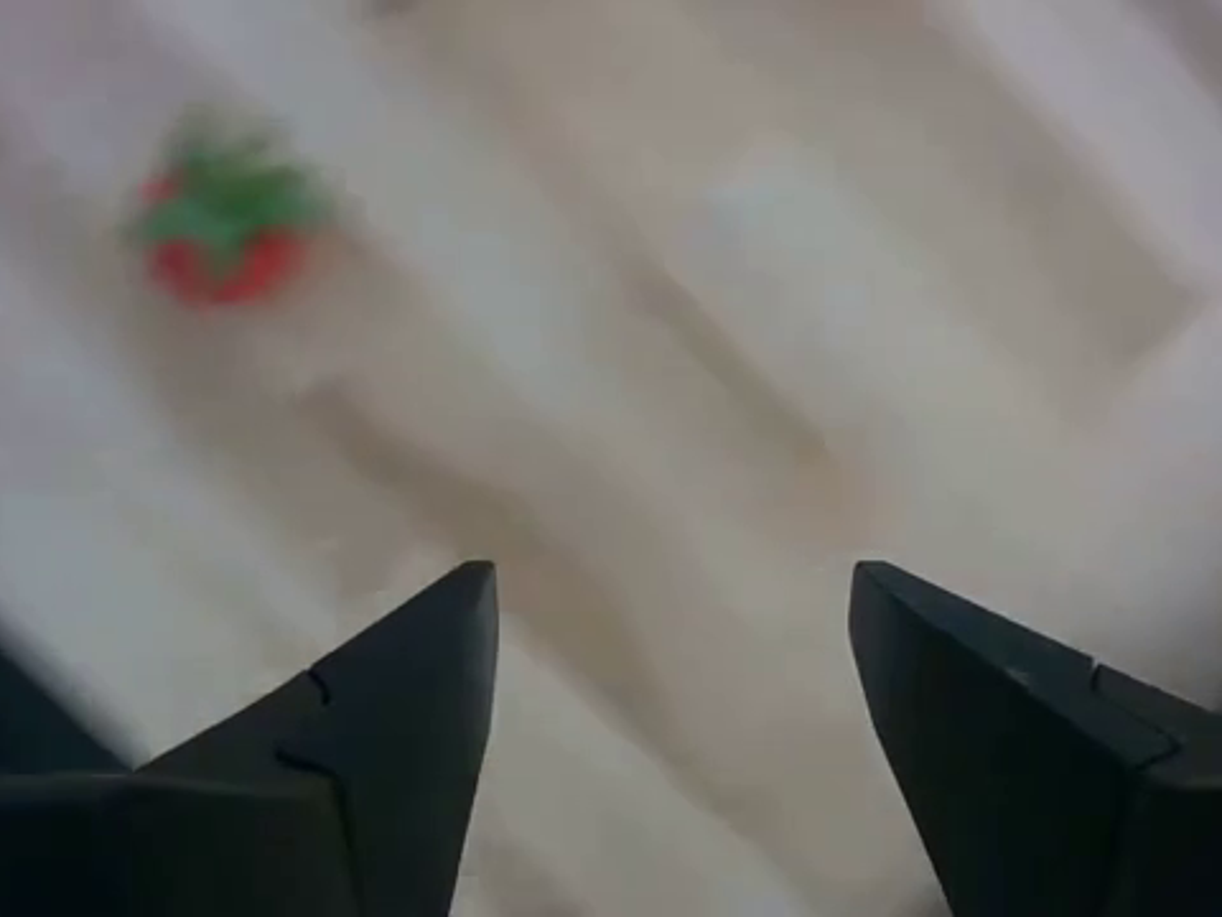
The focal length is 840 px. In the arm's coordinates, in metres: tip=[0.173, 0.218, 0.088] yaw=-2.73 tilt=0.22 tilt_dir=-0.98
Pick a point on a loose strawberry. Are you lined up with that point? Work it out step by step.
Loose strawberry: pixel (215, 230)
Going straight down, the gripper lands at: (677, 477)
Offset right in the picture ≈ -0.097 m
Offset up in the picture ≈ 0.057 m
Picture right, in the arm's axes = (cos(yaw), sin(yaw)) = (cos(-2.73), sin(-2.73)) = (-0.916, -0.400)
Picture up, in the arm's axes = (-sin(yaw), cos(yaw)) = (0.400, -0.916)
Move = offset right · picture right + offset up · picture up = -0.097 · (-0.916, -0.400) + 0.057 · (0.400, -0.916) = (0.112, -0.013) m
Target = tip + move = (0.173, 0.218) + (0.112, -0.013) = (0.285, 0.205) m
Distance to move = √(0.112² + (-0.013)²) = 0.113 m
Lined up (within 0.02 m)? 0.113 ≥ 0.02, so no
